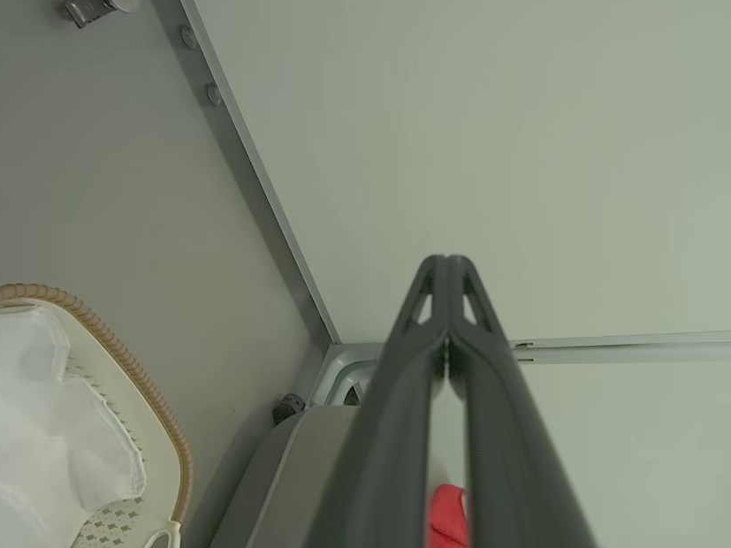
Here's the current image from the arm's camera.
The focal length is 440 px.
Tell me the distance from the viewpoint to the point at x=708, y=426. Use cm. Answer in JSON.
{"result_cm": 88.7}

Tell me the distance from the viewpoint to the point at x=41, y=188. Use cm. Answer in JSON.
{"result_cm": 50.6}

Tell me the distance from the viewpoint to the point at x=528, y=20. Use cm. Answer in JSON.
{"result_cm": 50.7}

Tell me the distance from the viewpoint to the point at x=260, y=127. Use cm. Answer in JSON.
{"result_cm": 70.3}

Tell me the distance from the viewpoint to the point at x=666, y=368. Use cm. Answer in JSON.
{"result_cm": 81.4}

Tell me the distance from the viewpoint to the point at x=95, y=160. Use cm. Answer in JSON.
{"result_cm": 56.5}

